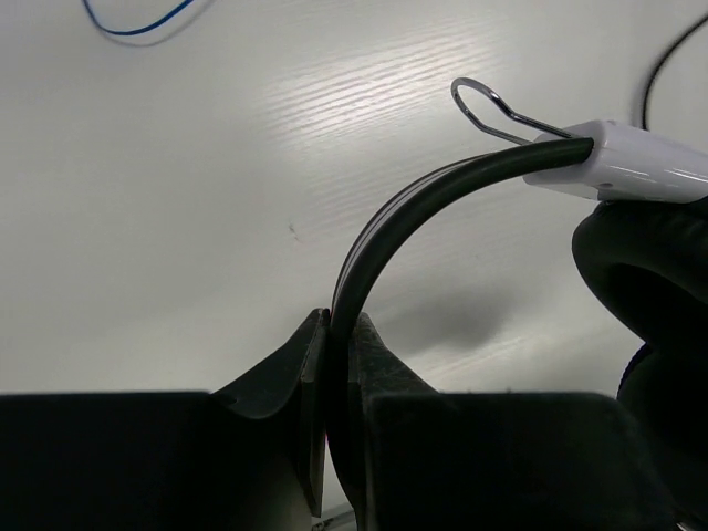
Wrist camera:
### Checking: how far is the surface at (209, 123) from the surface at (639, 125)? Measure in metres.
0.296 metres

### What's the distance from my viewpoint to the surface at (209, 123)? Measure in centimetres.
26.9 centimetres, roughly.

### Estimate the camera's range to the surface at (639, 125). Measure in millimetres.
I'd say 306 millimetres.

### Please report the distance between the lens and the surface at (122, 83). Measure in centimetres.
Depth: 26.1 centimetres.

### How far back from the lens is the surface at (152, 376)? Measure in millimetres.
Estimated at 271 millimetres.

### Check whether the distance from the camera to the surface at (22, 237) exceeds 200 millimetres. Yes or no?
yes

